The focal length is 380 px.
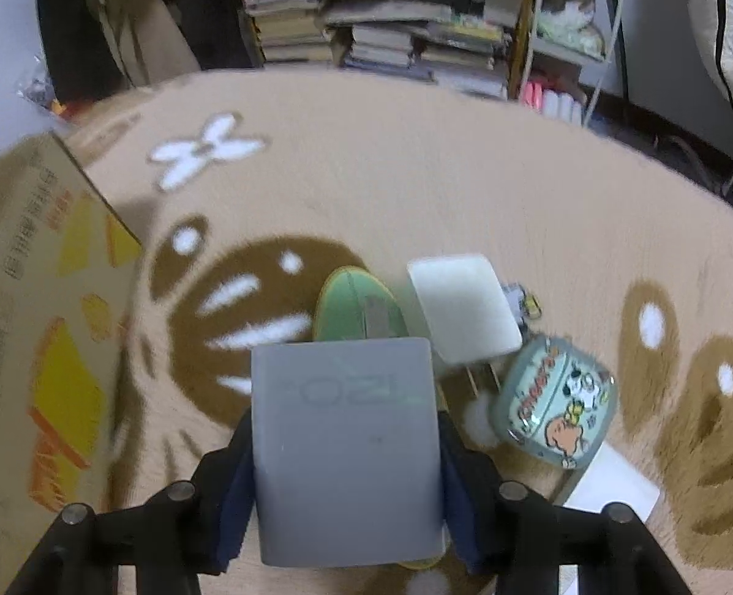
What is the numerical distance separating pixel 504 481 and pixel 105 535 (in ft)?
0.314

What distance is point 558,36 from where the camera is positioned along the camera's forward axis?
613 millimetres

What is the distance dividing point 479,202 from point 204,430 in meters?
0.204

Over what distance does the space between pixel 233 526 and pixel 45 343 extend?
0.124 meters

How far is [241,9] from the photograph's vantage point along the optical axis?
0.734 meters

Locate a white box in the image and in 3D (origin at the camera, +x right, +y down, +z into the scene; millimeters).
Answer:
(615, 482), at (103, 72, 115)

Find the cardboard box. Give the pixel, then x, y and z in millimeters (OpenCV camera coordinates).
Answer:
(30, 356), at (-138, 22, 108)

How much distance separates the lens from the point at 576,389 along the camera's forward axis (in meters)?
0.144

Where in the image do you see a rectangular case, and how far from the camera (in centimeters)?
(345, 451), 9.4 centimeters

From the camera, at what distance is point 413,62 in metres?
0.838

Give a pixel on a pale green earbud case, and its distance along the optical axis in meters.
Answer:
(563, 405), 0.142 meters

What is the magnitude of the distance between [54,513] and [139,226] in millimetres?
191

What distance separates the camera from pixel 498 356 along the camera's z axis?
0.159 meters

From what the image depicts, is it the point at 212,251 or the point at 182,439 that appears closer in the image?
the point at 182,439

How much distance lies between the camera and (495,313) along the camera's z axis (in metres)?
0.164

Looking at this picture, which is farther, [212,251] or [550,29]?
[550,29]

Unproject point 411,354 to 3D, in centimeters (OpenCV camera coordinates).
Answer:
(1.2, 1.6, 10.3)

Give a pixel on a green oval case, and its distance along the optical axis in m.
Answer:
(354, 310), 0.183 m

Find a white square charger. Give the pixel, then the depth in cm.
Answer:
(462,307), 16.4 cm

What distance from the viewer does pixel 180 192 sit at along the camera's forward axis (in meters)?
0.239

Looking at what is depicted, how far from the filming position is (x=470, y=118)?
10.74 inches

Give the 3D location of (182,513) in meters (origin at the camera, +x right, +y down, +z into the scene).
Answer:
(-0.039, 0.046, 0.064)
